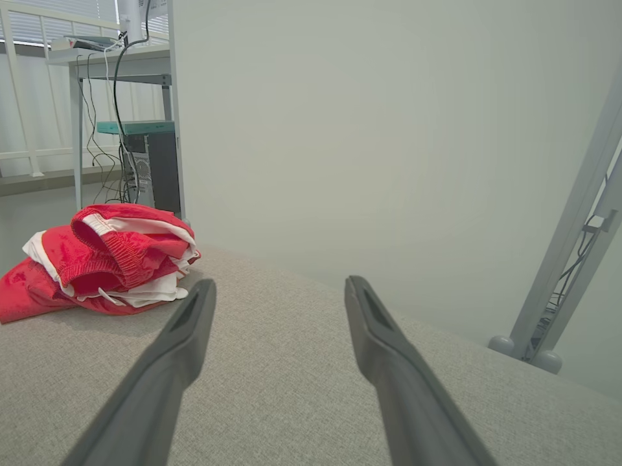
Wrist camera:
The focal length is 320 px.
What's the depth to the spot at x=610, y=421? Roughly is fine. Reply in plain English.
Looks like 30 cm.
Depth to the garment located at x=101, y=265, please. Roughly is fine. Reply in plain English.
The camera is 29 cm from the garment located at x=101, y=265.
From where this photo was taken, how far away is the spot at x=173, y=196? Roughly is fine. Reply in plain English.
That's 163 cm.
